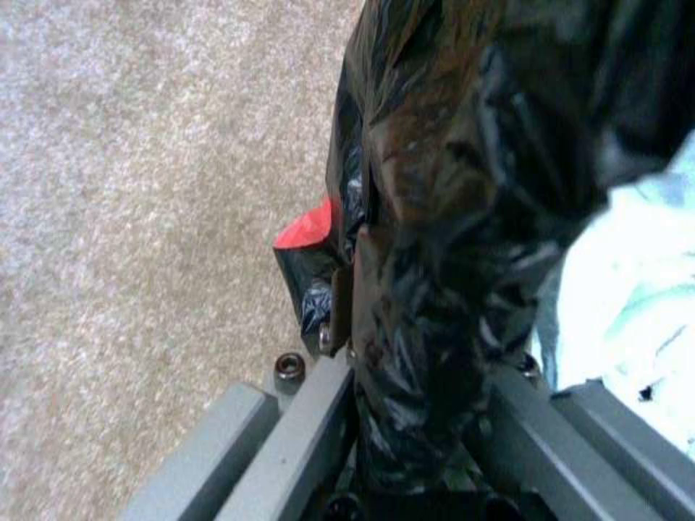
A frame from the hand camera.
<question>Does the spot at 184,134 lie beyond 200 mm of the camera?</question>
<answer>Yes.</answer>
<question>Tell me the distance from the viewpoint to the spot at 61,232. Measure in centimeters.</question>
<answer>26.5 cm.</answer>
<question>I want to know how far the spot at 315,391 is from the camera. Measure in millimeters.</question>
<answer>81 mm.</answer>
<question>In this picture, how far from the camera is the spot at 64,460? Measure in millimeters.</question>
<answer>231 mm.</answer>
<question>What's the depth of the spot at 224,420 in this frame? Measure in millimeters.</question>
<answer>73 mm.</answer>
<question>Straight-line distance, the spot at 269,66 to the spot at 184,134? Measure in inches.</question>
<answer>3.6 in.</answer>
